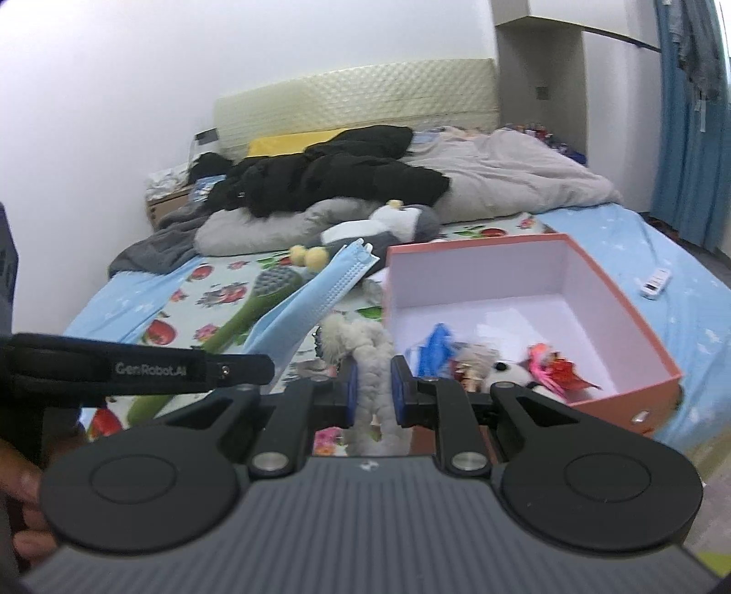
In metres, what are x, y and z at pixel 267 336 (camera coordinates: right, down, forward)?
(-0.063, 0.031, 0.201)

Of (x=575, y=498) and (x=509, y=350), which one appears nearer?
(x=575, y=498)

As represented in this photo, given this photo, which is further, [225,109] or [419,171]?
[225,109]

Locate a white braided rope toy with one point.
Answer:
(366, 347)

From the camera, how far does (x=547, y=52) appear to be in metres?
1.65

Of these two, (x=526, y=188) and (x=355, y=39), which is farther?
(x=355, y=39)

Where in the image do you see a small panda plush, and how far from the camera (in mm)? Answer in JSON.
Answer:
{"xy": [505, 373], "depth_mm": 346}

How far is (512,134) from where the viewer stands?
4.205ft

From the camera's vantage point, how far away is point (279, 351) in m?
0.20

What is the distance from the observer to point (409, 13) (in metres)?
1.66

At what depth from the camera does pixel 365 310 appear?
2.020ft

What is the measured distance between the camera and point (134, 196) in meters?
1.66

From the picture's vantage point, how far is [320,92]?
73.65 inches

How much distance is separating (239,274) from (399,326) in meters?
0.46

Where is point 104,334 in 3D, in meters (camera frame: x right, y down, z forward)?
(-0.657, 0.120, 0.648)

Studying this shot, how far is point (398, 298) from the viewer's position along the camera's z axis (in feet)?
1.90

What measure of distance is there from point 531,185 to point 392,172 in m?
0.43

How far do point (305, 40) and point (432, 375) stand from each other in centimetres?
223.0

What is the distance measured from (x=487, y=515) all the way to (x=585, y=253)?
0.49 metres
